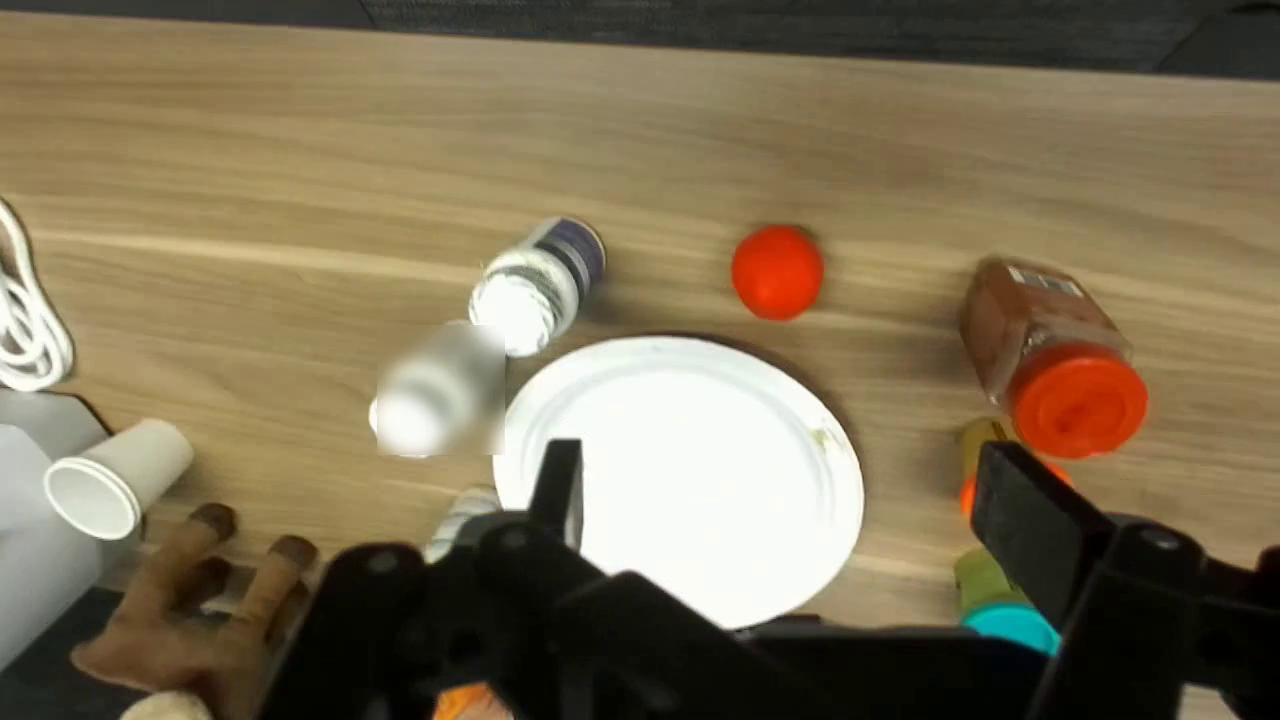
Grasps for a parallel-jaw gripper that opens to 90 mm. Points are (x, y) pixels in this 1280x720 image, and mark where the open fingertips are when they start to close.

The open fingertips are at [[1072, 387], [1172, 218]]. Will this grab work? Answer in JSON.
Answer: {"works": false, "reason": "finger_hits_object"}

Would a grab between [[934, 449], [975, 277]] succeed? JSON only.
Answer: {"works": false, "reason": "misses"}

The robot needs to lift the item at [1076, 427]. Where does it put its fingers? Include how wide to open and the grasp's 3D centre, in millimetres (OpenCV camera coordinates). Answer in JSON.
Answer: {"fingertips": [[945, 388], [1175, 338]], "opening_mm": 82, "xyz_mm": [162, 0, 290]}

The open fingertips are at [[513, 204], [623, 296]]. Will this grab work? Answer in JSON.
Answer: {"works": false, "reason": "slips"}

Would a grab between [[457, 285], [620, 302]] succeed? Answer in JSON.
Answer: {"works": true}

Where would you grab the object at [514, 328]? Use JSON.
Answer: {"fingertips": [[484, 240], [589, 331]]}

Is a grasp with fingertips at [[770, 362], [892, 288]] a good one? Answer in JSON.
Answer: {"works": false, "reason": "misses"}

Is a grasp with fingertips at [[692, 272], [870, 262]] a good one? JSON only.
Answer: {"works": true}

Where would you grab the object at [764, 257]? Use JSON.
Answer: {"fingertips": [[714, 259], [843, 272]]}

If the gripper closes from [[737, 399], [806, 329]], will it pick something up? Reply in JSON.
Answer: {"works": true}

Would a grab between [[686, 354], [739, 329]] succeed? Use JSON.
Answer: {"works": false, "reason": "finger_hits_object"}

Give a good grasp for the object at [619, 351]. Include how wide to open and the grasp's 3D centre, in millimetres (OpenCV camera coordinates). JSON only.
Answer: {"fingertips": [[755, 411], [803, 357]], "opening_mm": 43, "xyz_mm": [74, 12, 401]}

